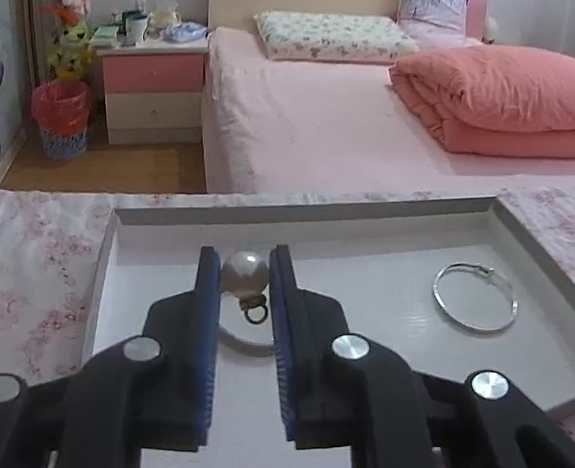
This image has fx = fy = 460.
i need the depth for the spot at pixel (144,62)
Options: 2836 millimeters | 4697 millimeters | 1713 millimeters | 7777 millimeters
1713 millimeters
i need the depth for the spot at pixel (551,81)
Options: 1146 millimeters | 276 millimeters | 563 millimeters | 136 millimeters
1146 millimeters
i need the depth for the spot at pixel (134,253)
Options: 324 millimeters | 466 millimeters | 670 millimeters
324 millimeters
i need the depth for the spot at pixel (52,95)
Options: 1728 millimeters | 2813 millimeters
1728 millimeters
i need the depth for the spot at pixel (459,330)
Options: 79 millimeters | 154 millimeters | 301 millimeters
301 millimeters
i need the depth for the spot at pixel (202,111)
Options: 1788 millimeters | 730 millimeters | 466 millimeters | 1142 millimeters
1788 millimeters
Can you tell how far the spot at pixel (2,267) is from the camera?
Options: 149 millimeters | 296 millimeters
296 millimeters
